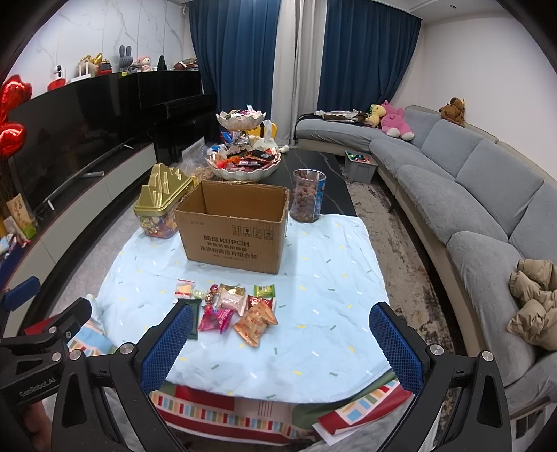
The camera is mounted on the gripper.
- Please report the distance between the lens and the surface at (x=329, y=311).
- 425 millimeters
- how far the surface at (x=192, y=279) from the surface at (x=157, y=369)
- 435 millimeters
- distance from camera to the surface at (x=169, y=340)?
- 78 millimeters
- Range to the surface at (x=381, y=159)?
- 1526 millimeters
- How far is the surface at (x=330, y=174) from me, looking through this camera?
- 968 millimeters
